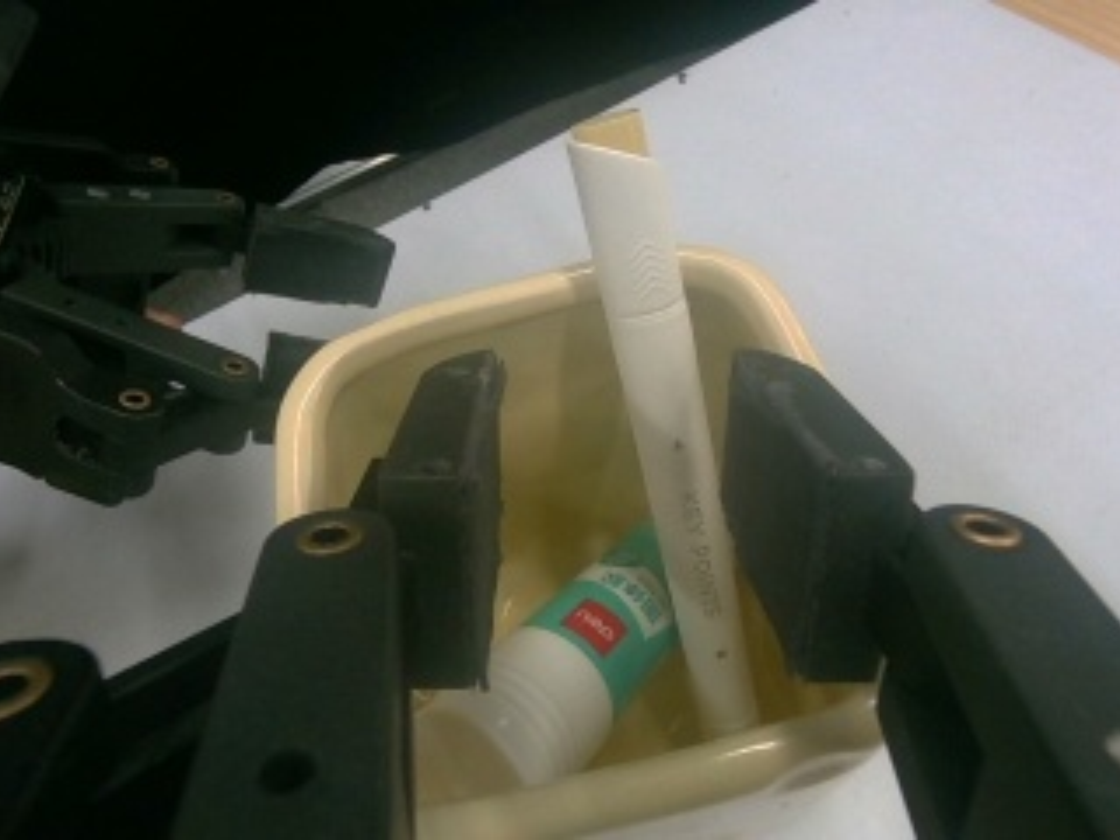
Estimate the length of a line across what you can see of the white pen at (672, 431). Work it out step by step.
True size: about 1.2 cm
Opposite edges: (636, 440), (708, 424)
Size in the image = sqrt((708 - 636)^2 + (440 - 424)^2) = 74 px
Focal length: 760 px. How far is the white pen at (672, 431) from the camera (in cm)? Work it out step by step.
Depth = focal length * true size / size in the image = 760 * 1.2 / 74 = 12.3 cm
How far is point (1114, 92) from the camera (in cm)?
28.1
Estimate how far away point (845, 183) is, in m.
0.278
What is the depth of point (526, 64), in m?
1.213
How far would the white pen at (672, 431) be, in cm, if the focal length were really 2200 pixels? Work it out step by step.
Depth = focal length * true size / size in the image = 2200 * 1.2 / 74 = 35.7 cm
